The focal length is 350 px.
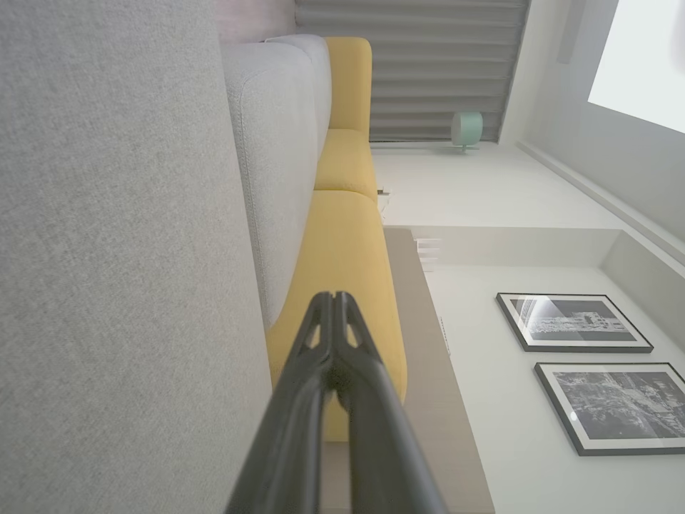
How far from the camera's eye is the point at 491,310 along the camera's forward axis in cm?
188.0

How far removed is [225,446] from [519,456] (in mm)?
1236

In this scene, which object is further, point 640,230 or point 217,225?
point 640,230

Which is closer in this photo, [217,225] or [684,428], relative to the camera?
[217,225]

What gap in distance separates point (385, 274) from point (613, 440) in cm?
101.3

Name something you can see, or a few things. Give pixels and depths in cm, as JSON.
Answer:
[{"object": "yellow seat", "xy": [345, 271], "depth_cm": 112.3}, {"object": "grey cushion", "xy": [53, 250], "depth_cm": 14.3}]

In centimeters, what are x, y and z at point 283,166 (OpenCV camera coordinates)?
(-12.4, -18.8, 73.5)

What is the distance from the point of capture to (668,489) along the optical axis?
3.546 feet

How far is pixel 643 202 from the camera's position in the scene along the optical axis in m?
2.243

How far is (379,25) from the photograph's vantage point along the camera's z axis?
3.258 metres

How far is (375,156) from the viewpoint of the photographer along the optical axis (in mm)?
3309

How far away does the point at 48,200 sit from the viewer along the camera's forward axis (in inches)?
5.53

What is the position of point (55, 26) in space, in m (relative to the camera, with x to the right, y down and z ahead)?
(-0.123, -0.099, 0.143)

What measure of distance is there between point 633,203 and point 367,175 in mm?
1822

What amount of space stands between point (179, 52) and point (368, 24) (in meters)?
3.615

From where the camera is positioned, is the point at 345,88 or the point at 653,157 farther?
the point at 345,88

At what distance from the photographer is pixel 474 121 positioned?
3190 mm

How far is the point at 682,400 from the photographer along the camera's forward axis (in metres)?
1.355
